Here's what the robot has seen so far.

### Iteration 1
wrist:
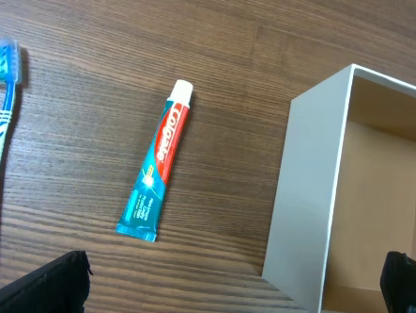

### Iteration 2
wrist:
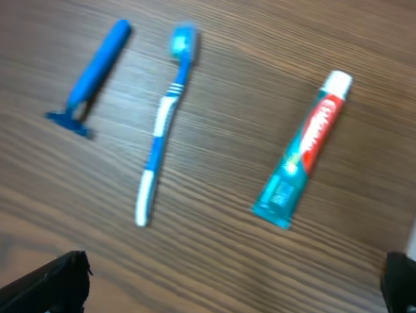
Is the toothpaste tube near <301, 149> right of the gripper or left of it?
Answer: right
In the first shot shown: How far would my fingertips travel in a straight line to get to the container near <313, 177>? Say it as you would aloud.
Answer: sixteen centimetres

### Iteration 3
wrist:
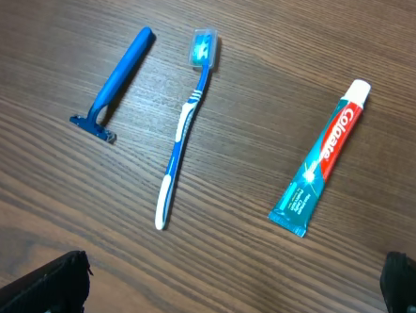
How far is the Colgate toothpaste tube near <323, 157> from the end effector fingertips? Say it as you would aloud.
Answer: eighteen centimetres
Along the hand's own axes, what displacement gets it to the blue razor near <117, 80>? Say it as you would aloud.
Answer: left: eleven centimetres, then up: one centimetre, then forward: twenty-one centimetres
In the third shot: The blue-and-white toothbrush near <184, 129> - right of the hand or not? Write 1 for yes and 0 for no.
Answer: 0
